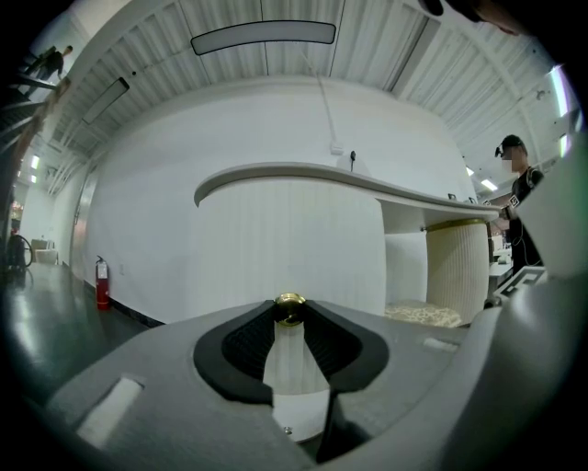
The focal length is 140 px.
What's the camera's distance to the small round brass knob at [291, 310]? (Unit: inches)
I'd say 4 in.
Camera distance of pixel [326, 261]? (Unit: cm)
It's roughly 13 cm from the lens.
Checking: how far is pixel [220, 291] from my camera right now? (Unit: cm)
It's 13 cm away.
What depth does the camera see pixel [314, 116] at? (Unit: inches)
37 in from the camera.
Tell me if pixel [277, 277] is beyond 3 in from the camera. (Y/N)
Y
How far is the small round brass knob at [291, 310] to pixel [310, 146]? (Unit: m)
Close to 1.04 m.
